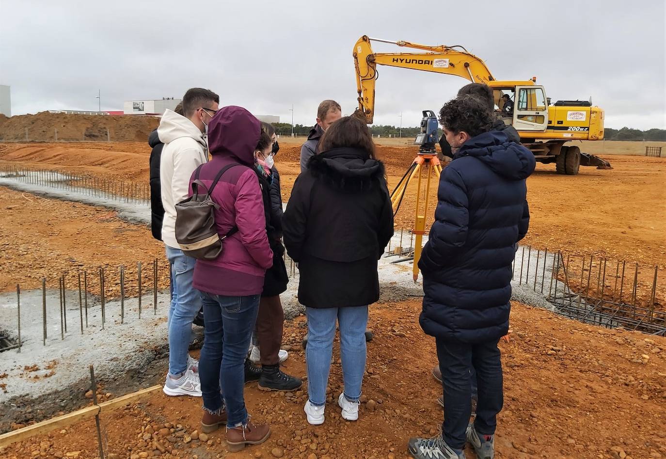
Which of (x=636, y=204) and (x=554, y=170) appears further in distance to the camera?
(x=554, y=170)

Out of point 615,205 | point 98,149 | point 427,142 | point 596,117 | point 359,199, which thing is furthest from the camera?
point 98,149

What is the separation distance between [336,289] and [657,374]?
2.56m

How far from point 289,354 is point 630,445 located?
7.26ft

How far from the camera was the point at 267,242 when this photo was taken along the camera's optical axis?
2.20m

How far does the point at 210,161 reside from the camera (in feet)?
7.35

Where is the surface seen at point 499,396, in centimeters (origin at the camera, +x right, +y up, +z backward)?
(86, -86, -231)

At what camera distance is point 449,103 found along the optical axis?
2.19 metres

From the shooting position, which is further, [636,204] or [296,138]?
[296,138]

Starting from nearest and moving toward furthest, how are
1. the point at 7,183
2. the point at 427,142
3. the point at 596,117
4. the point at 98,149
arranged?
the point at 427,142, the point at 7,183, the point at 596,117, the point at 98,149

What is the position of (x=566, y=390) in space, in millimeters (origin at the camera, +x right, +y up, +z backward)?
(1578, -1088, -3023)

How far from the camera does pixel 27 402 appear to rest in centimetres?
273

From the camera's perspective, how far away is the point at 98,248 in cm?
634

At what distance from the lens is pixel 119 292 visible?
4668 mm

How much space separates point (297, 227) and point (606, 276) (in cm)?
499

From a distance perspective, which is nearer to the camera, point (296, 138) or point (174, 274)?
point (174, 274)

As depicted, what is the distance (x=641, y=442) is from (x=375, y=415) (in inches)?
58.3

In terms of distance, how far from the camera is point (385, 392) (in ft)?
9.62

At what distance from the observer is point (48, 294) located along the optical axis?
457 cm

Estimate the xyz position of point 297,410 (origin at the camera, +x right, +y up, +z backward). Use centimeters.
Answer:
(-22, -109, -270)

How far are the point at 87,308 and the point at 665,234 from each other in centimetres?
885

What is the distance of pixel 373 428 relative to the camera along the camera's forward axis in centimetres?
257

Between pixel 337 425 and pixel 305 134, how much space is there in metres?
48.9
